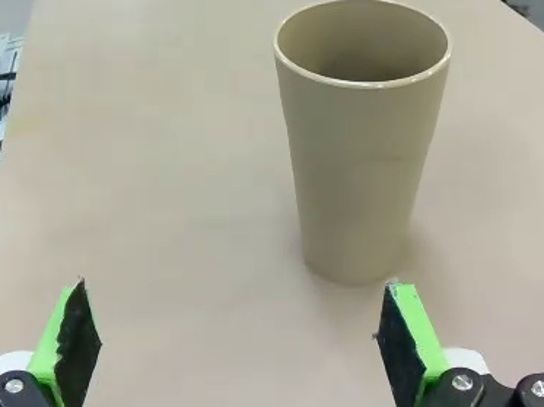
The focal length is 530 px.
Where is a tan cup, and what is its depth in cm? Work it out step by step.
Location: (363, 64)
Endpoints: (289, 142), (429, 142)
Apparent size = 429 - 289 = 140 px
True size ~ 7.0 cm
Distance from the camera = focal length * true size / apparent size = 530 * 7.0 / 140 = 26.5 cm
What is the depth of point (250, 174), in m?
0.410
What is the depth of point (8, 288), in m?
0.344
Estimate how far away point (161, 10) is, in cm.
66.1
